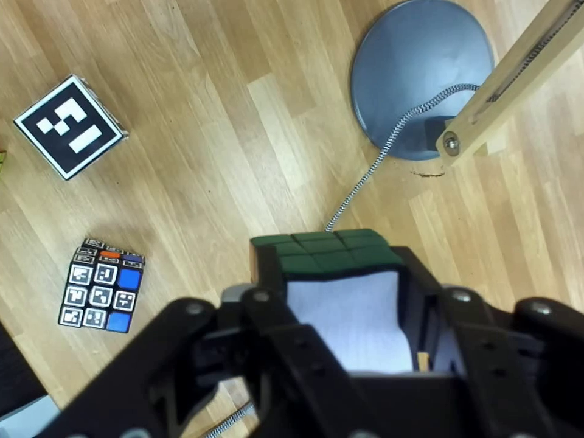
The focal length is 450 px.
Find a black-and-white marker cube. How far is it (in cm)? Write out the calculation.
Location: (69, 126)
Edge pixels: (41, 152), (101, 103)
Apparent size = sqrt((101 - 41)^2 + (152 - 103)^2) = 77 px
Real size: about 5.6 cm
Distance = focal length * real size / apparent size = 450 * 5.6 / 77 = 32.7 cm
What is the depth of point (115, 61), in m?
0.371
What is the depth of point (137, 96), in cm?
38.0
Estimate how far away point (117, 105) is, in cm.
37.8
